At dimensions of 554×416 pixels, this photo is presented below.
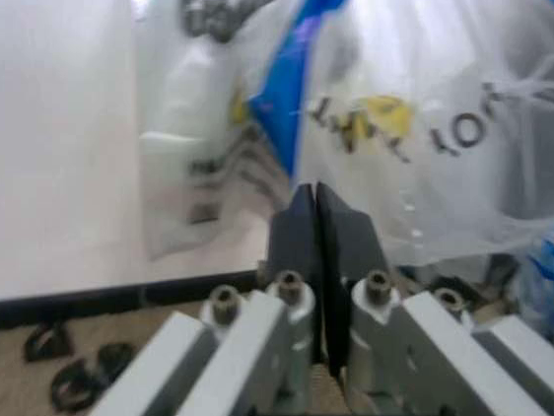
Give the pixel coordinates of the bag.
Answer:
(417, 113)

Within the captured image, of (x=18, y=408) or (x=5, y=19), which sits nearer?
(x=5, y=19)

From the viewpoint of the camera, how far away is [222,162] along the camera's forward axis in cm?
42.7

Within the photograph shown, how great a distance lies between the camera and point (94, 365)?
0.53 metres

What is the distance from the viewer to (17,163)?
389 mm

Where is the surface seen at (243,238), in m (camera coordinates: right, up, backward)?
(-0.061, -0.042, -0.609)

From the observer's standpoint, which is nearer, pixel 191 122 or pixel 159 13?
pixel 159 13

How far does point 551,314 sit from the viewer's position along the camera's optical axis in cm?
94.1

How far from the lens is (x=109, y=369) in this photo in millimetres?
531

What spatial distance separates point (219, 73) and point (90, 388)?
16.56 inches

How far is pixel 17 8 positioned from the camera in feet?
1.03

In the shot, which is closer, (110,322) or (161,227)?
(161,227)

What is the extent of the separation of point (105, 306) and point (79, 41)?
354 millimetres

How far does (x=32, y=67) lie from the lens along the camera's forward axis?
34.3cm

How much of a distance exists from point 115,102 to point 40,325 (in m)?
0.34

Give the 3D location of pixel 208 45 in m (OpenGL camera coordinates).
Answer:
(-0.073, 0.131, -0.347)

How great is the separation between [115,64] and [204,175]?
0.454 ft

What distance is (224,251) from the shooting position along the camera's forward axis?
61.3 centimetres
